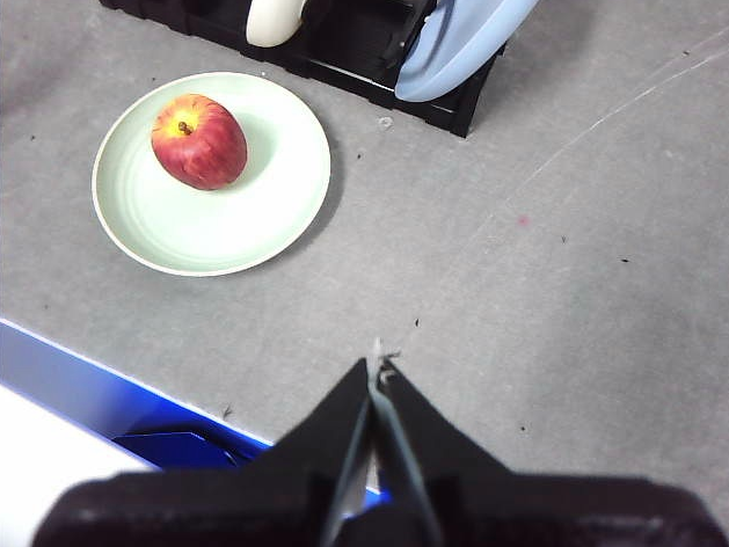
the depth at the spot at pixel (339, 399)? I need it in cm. Its depth is about 10 centimeters.
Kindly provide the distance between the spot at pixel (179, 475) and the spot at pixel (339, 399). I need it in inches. Best guess: 2 inches.
